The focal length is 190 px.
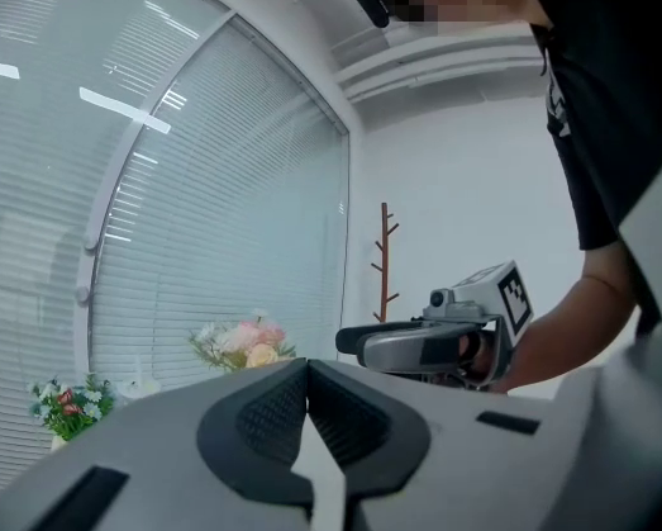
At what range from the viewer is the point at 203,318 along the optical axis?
1.538ft

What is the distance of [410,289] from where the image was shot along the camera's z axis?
45.95 inches

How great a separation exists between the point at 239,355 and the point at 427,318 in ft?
0.840

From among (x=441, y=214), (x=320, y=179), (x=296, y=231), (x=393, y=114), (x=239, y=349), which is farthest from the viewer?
(x=393, y=114)

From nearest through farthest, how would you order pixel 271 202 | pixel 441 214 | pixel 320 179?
1. pixel 271 202
2. pixel 320 179
3. pixel 441 214

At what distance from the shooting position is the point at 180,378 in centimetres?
39.0

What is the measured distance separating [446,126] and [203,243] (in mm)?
1876

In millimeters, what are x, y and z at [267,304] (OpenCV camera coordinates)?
(-234, 148, 677)

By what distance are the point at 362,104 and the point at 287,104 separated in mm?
1315

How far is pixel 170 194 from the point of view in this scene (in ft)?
1.269

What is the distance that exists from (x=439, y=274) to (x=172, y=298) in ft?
4.238

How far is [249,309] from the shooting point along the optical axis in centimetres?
61.0

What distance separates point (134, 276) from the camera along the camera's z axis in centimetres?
31.6

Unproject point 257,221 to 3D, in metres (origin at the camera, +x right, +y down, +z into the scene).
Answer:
(-0.263, -0.162, 0.646)

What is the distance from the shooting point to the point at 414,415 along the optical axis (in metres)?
0.058

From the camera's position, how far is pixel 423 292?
113.1 cm

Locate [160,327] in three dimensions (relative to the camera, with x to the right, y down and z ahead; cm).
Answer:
(-43.1, 16.2, 36.2)

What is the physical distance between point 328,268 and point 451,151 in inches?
50.28

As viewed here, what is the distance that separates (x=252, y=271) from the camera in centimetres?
62.5

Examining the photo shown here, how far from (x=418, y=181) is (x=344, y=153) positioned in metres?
0.567

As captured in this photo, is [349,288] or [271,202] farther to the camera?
[349,288]

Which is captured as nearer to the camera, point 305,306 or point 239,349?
point 239,349
